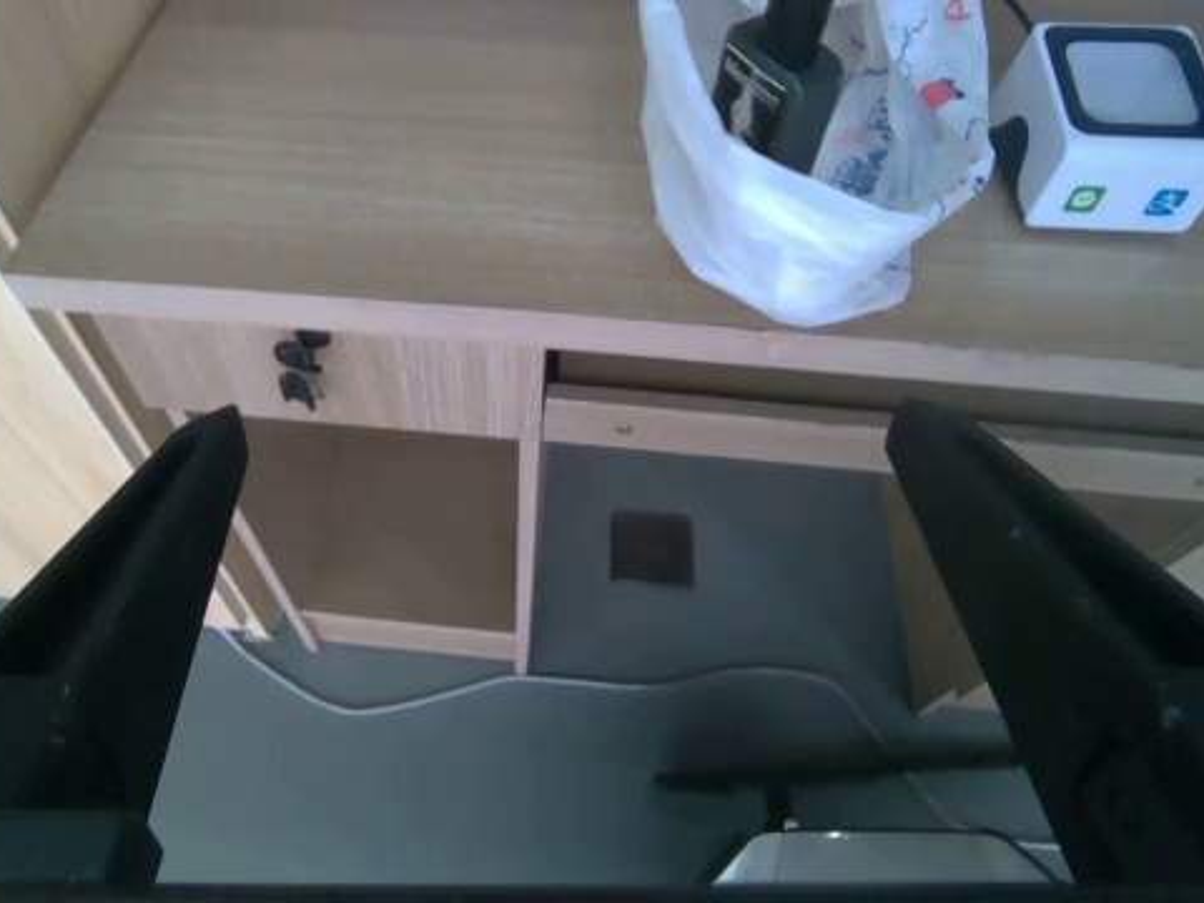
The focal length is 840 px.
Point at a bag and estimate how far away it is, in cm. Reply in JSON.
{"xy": [796, 239], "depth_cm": 39.9}
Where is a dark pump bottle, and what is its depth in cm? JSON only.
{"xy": [778, 79], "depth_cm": 42.7}
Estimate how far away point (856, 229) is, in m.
0.390
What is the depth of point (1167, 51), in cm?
49.1
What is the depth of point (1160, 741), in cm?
7.7
